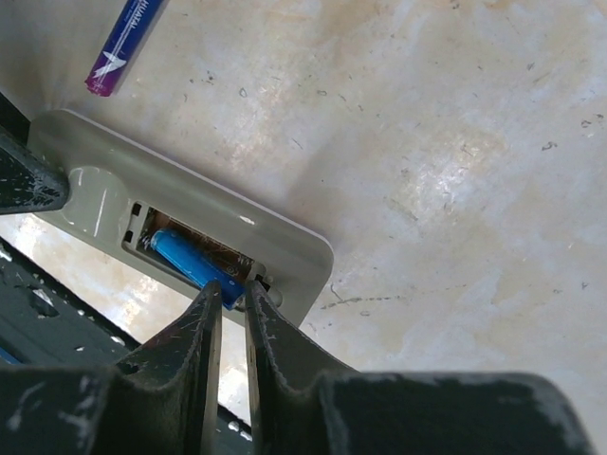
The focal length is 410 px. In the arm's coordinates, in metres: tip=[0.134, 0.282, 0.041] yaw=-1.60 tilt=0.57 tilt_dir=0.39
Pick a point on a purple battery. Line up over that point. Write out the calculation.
Purple battery: at (98, 82)
Spot straight below the gripper: (241, 274)
Offset right in the picture ≈ -0.058 m
Offset up in the picture ≈ 0.069 m
Picture right, in the arm's axes = (cos(yaw), sin(yaw)) = (cos(-1.60), sin(-1.60)) = (-0.029, -1.000)
Picture up, in the arm's axes = (-sin(yaw), cos(yaw)) = (1.000, -0.029)
Move = offset right * picture right + offset up * picture up = -0.058 * (-0.029, -1.000) + 0.069 * (1.000, -0.029) = (0.071, 0.056) m
New position = tip + move = (0.134, 0.282) + (0.071, 0.056) = (0.205, 0.338) m
Length of the move = sqrt(0.071^2 + 0.056^2) = 0.090 m
Lined up before moving (within 0.02 m)? 0.090 >= 0.02, so no
